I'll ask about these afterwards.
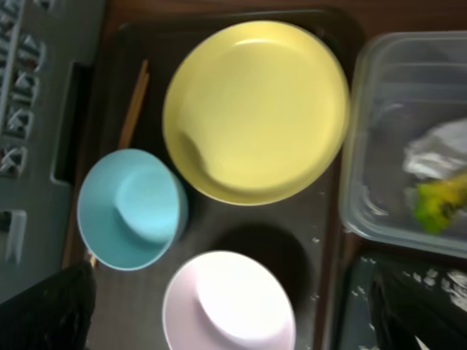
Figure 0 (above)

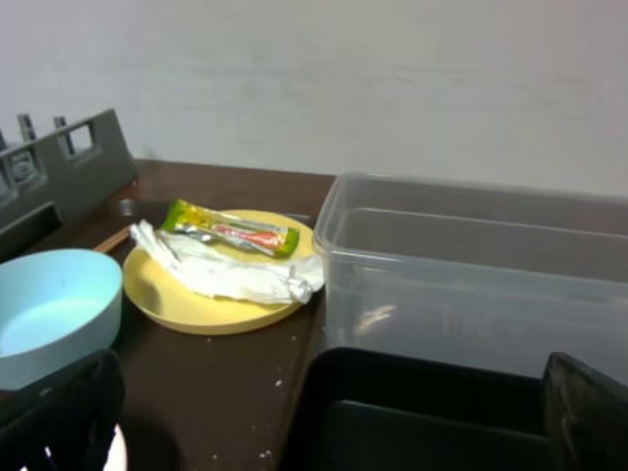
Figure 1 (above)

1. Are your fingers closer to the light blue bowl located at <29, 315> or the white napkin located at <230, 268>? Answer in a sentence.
The white napkin is the nearer one.
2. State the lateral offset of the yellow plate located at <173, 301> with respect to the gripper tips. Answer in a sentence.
It's 13.5 centimeters to the left.
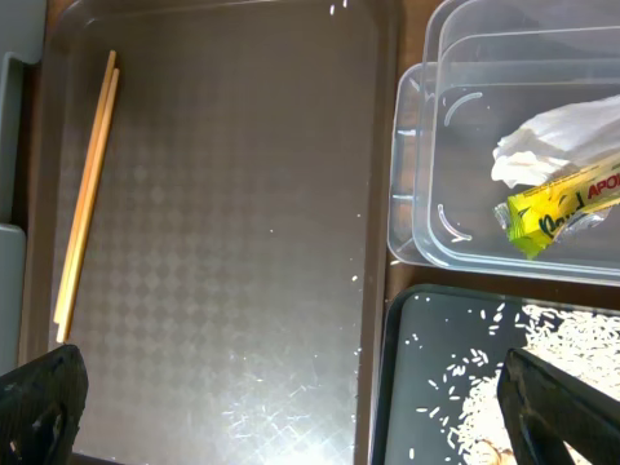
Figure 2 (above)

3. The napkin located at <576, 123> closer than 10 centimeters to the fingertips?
No
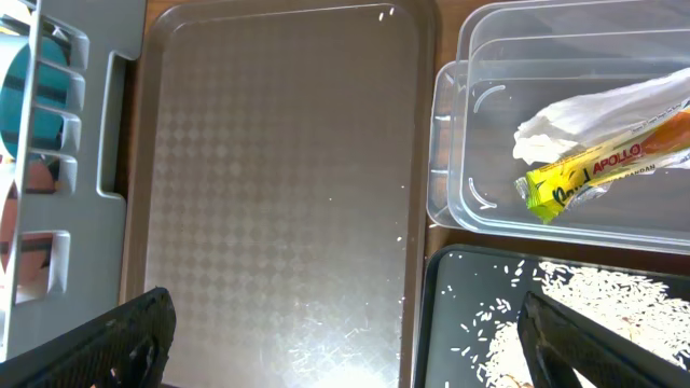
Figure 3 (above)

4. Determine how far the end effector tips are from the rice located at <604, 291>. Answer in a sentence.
The fingertips are 26.3 centimeters from the rice located at <604, 291>.
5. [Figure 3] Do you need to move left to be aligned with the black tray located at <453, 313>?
No
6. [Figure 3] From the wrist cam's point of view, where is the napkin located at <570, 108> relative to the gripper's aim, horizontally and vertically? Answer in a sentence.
Correction is 16.8 centimeters to the right and 2.1 centimeters up.
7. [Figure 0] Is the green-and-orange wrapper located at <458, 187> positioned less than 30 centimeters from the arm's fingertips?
Yes
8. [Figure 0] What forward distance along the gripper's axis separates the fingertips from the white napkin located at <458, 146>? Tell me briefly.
16.1 centimeters or so.
